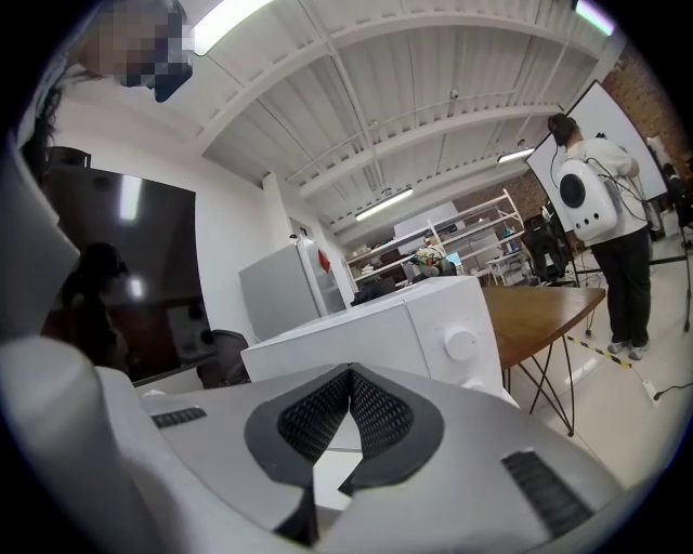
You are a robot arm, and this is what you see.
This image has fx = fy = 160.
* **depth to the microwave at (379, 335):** 0.2 m
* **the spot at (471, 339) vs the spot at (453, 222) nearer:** the spot at (471, 339)
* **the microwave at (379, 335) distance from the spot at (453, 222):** 3.9 m
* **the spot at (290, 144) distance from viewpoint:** 1.5 m
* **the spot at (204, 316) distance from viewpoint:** 0.5 m
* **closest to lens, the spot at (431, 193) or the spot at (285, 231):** the spot at (285, 231)
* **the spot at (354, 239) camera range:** 4.0 m
